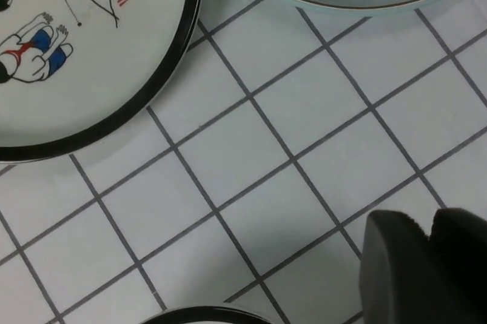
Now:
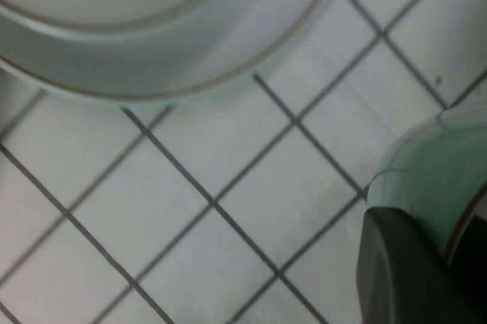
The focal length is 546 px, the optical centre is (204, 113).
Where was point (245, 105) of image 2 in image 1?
[409, 37]
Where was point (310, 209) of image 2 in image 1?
[452, 131]
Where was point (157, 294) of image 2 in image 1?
[311, 178]
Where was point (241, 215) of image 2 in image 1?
[392, 125]
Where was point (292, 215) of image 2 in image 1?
[435, 133]
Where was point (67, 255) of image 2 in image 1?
[243, 132]
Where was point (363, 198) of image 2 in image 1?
out of view
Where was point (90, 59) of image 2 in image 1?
out of view
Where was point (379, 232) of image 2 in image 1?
on the gripper
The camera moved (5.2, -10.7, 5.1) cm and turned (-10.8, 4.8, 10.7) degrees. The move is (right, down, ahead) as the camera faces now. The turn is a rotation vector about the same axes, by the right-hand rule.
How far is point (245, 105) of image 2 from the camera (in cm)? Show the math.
In image 1: (409, 37)
Lens distortion: small
Without the rotation = (409, 37) rotated by (10.8, -4.8, -10.7) degrees = (340, -102)
Parallax in y = -102 − 105 = -207 px
Pixels from centre = -102 − 113 = -215 px
Depth = (focal length × move down − pixels from centre × move ahead) ÷ parallax = (546 × (-10.7) − (-215) × 5.1) ÷ (-207) = (-5842.2 − (-1096.5)) ÷ (-207) = -4745.7 ÷ (-207) = 22.9 cm
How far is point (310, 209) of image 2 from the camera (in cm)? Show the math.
In image 1: (452, 131)
Lens distortion: small
Without the rotation = (452, 131) rotated by (10.8, -4.8, -10.7) degrees = (393, -13)
Parallax in y = -13 − 209 = -222 px
Pixels from centre = -13 − 113 = -126 px
Depth = (focal length × move down − pixels from centre × move ahead) ÷ parallax = (546 × (-10.7) − (-126) × 5.1) ÷ (-222) = (-5842.2 − (-642.6)) ÷ (-222) = -5199.6 ÷ (-222) = 23.4 cm
